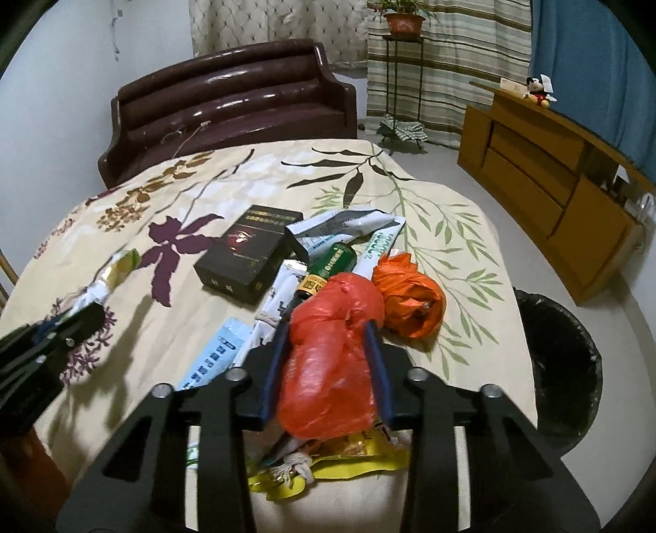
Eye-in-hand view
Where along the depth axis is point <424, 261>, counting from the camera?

19.4 centimetres from the camera.

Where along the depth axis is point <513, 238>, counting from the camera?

106.5 centimetres from the camera.

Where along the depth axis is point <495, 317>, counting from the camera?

15.1 centimetres from the camera.

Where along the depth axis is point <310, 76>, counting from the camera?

173.5 centimetres from the camera.

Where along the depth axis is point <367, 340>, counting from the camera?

10.1 centimetres from the camera.

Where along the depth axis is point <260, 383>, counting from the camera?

7.3 centimetres from the camera.

